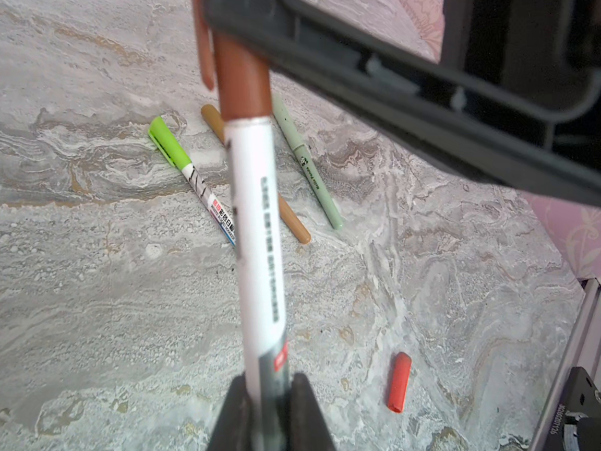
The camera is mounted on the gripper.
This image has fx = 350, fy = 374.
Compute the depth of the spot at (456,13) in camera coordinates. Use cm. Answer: 8.7 centimetres
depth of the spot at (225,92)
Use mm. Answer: 66 millimetres
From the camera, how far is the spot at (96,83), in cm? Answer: 24.4 centimetres
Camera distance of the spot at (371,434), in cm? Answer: 28.4 centimetres
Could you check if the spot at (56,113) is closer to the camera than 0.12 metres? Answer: nope
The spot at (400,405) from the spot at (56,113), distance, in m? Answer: 0.325 metres
